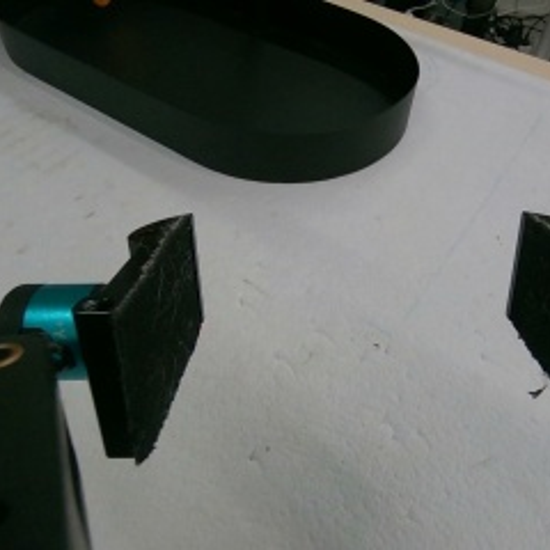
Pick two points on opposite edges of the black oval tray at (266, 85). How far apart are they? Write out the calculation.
Physical size ≈ 20.4 cm
Edges: (65, 90), (413, 90)
Size in the image = 413 - 65 = 348 px
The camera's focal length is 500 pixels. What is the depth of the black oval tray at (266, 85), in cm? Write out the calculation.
Depth = focal length · physical size / size in the image = 500 · 20.4 / 348 = 29.3 cm
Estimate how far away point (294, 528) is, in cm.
14.9
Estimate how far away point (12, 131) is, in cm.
27.0
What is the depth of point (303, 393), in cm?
17.9
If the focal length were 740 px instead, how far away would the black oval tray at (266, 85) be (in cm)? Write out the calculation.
Depth = focal length · physical size / size in the image = 740 · 20.4 / 348 = 43.4 cm
